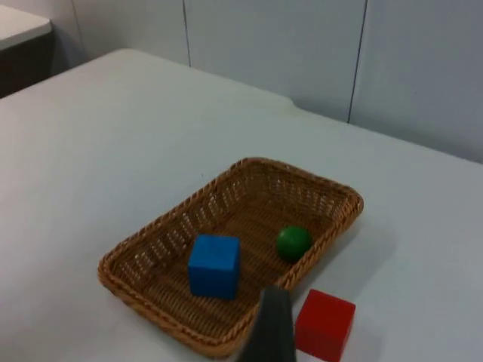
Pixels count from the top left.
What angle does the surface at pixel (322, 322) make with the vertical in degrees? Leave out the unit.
89
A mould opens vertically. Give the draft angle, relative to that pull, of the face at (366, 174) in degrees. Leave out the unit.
90
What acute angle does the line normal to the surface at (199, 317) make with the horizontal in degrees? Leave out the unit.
90
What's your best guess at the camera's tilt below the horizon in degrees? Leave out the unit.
37
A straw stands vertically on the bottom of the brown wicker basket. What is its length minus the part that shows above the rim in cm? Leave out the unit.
5.1
